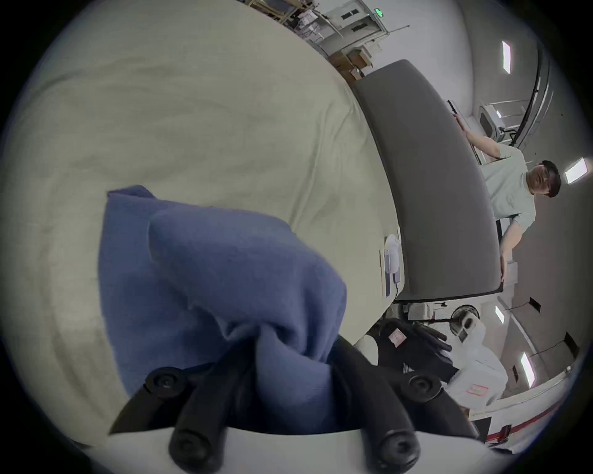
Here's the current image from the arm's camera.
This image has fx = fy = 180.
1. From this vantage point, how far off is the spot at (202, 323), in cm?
The camera is 9.0 centimetres from the spot at (202, 323).
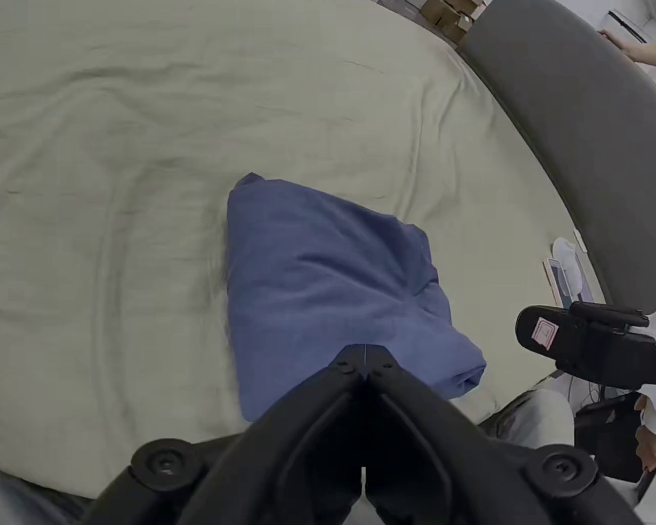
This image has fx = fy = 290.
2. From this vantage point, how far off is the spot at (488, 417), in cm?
The camera is 27.2 centimetres from the spot at (488, 417).
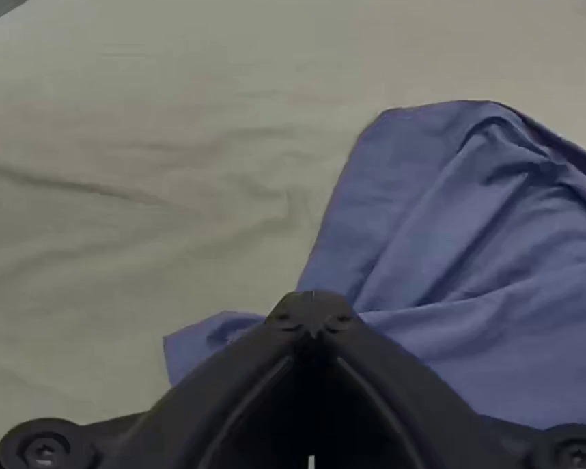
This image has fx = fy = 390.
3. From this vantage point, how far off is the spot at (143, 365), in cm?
The camera is 25.8 centimetres from the spot at (143, 365).
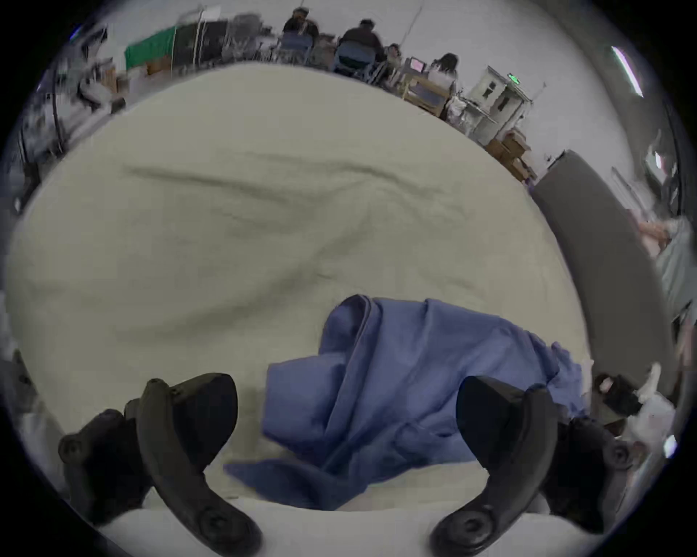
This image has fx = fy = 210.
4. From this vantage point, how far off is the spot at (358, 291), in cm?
The camera is 17.8 centimetres from the spot at (358, 291).
